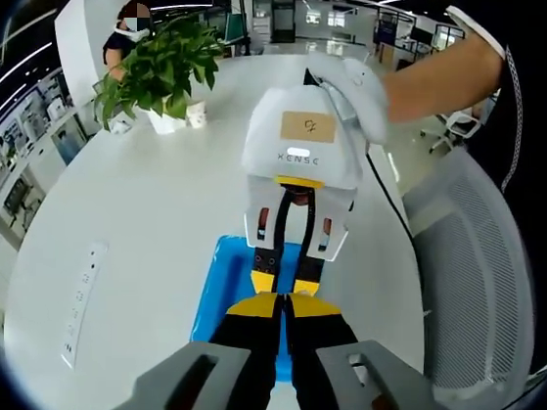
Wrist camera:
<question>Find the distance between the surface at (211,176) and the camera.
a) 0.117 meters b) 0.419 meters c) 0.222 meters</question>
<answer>b</answer>
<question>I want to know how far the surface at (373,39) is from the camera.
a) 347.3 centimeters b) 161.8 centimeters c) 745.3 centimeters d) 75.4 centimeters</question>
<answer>a</answer>
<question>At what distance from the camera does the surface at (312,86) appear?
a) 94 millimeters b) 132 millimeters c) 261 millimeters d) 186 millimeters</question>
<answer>a</answer>
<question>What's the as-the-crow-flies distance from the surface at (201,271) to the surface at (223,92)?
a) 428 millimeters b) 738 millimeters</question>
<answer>b</answer>
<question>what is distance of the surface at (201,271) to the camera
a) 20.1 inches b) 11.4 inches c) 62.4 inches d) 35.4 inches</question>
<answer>b</answer>
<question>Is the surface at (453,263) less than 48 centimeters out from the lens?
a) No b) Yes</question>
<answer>b</answer>
